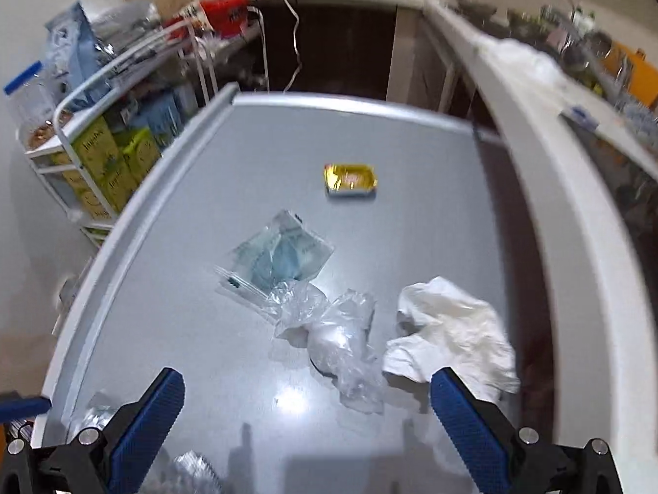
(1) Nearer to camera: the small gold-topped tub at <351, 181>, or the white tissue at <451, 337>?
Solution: white tissue
